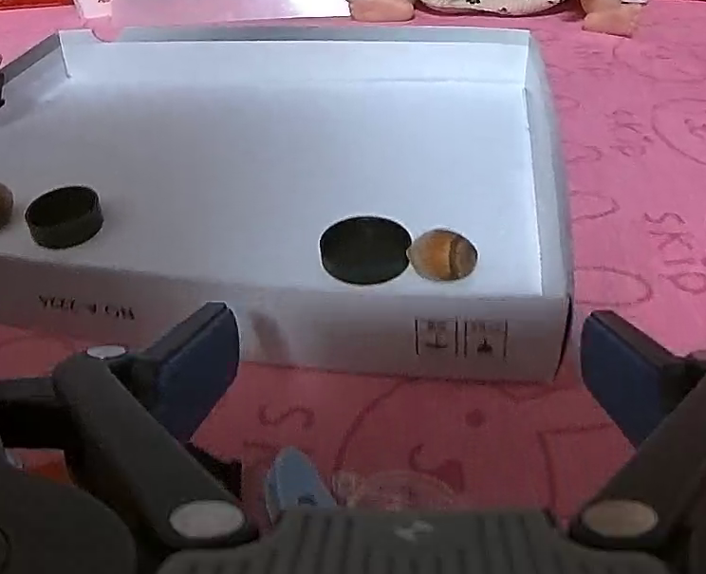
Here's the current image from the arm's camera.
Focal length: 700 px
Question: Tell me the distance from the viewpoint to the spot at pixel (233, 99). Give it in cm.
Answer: 37.9 cm

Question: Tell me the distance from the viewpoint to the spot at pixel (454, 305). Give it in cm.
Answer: 19.5 cm

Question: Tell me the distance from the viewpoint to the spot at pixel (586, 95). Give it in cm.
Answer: 37.4 cm

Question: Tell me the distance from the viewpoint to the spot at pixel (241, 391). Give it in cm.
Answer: 21.8 cm

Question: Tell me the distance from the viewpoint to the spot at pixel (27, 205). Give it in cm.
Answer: 30.5 cm

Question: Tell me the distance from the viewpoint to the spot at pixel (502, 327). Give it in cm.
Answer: 19.8 cm

